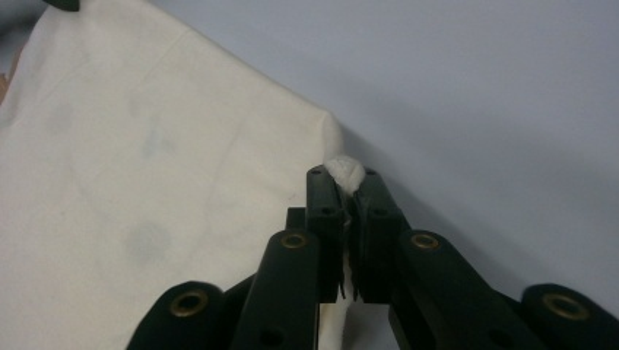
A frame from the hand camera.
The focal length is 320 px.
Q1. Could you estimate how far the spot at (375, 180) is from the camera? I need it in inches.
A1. about 3.8 in

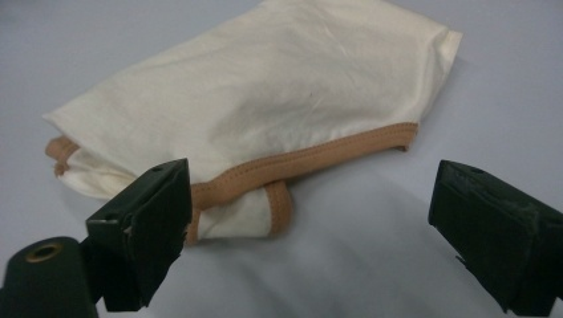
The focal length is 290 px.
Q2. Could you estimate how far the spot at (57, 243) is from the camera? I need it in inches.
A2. about 2.3 in

